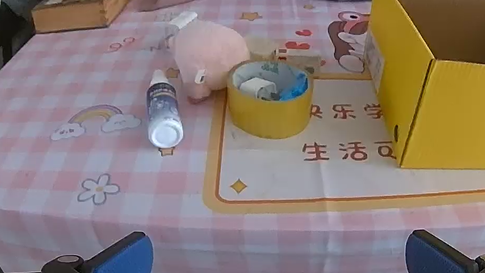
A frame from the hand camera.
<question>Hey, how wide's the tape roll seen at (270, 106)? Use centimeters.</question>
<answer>8.4 centimeters</answer>
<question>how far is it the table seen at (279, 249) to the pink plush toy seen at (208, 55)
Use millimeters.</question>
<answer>204 millimeters</answer>
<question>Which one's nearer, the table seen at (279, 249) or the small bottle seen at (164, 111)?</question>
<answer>the table</answer>
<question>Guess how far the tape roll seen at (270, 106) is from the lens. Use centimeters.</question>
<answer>36.3 centimeters</answer>
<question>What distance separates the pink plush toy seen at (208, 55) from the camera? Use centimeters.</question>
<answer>38.7 centimeters</answer>
